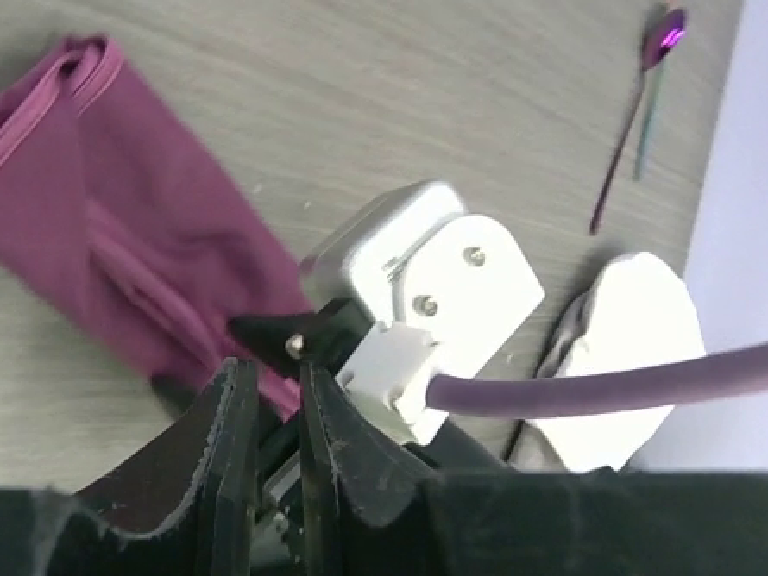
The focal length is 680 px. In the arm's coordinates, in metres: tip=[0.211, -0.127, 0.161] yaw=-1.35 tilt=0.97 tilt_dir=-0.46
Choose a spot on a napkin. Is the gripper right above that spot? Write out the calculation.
Napkin: at (118, 244)
Where the gripper would land: (21, 289)
Error right in the picture ≈ 0.038 m
Error up in the picture ≈ 0.014 m
Picture right, in the arm's axes = (cos(yaw), sin(yaw)) = (cos(-1.35), sin(-1.35)) = (0.219, -0.976)
Picture up, in the arm's axes = (-sin(yaw), cos(yaw)) = (0.976, 0.219)
Move = error right × picture right + error up × picture up = 0.038 × (0.219, -0.976) + 0.014 × (0.976, 0.219) = (0.022, -0.034) m
Target = tip + move = (0.211, -0.127) + (0.022, -0.034) = (0.233, -0.161) m
Distance to move = √(0.022² + (-0.034)²) = 0.040 m
Lined up (within 0.02 m)? 0.040 ≥ 0.02, so no
